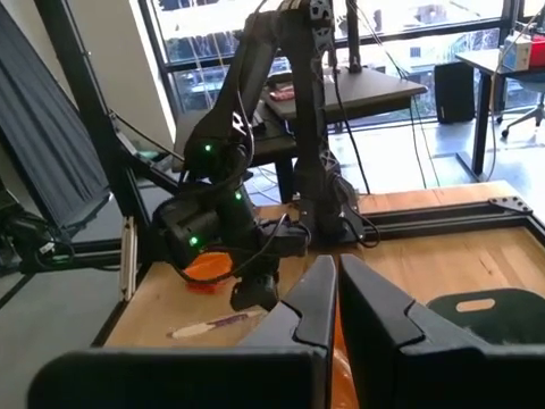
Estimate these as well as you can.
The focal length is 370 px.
estimated depth of pixel (462,166)	269.1 cm
pixel (8,119) camera distance	241.4 cm
measured depth of pixel (103,151)	64.6 cm
pixel (536,330) camera distance	40.2 cm
pixel (50,263) depth from viewpoint	80.1 cm
pixel (214,84) depth from viewpoint	364.7 cm
depth of pixel (355,281)	8.4 cm
